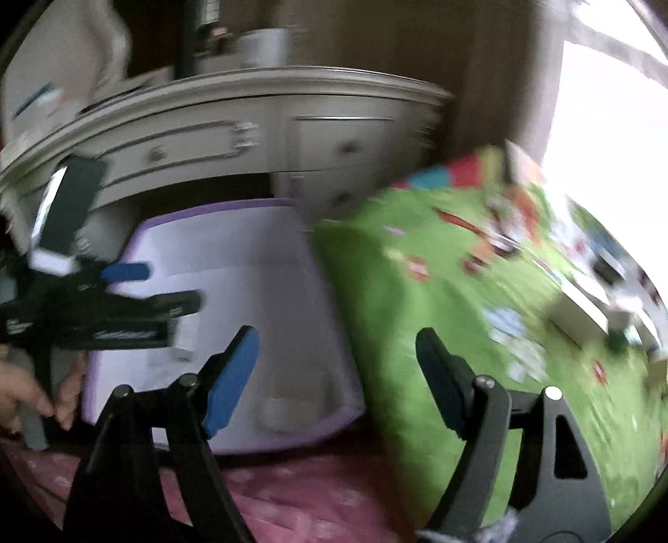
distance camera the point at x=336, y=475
Roughly 0.169 m
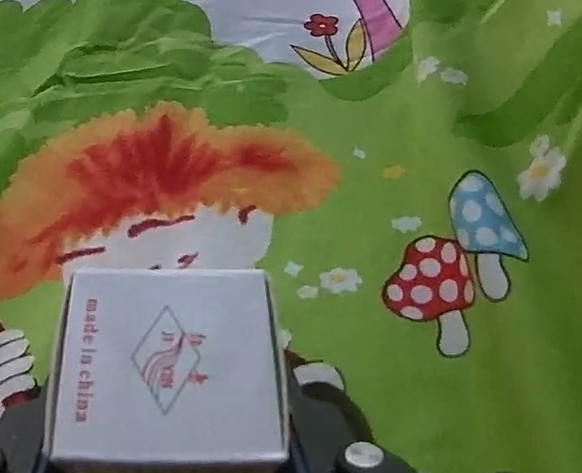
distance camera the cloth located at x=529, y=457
Roughly 0.113 m
